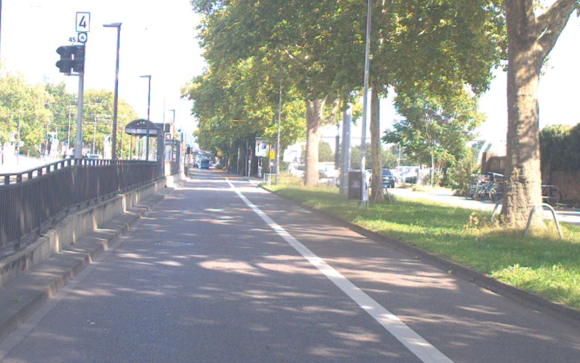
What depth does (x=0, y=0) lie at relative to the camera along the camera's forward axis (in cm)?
1042

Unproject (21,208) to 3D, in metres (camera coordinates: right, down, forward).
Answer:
(-3.42, 0.33, 11.24)

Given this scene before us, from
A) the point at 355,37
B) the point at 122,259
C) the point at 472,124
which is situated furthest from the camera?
the point at 472,124

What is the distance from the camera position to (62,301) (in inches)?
388

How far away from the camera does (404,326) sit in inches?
340

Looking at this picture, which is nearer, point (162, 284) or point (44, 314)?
point (44, 314)

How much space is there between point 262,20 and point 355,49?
728 centimetres

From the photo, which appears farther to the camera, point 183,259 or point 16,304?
point 183,259

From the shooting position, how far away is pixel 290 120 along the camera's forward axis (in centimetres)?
7899

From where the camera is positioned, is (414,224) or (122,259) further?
(414,224)

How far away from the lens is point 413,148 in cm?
7965

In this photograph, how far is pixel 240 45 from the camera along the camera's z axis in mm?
37806

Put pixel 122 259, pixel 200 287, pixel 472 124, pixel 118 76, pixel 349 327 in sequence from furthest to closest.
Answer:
pixel 472 124 > pixel 118 76 > pixel 122 259 > pixel 200 287 > pixel 349 327

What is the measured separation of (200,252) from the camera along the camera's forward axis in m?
15.6

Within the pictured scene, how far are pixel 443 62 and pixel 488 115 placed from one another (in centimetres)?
4220

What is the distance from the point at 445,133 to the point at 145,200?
50.9 m

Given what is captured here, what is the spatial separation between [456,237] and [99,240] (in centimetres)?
709

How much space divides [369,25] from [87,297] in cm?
2393

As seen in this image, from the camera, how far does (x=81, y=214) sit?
637 inches

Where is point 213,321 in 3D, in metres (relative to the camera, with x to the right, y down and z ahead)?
(-0.75, 1.29, 8.72)

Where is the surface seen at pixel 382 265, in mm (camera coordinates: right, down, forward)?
(1421, 1236, 13975)

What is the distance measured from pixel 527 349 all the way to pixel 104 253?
29.6 feet

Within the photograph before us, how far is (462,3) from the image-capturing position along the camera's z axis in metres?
30.2
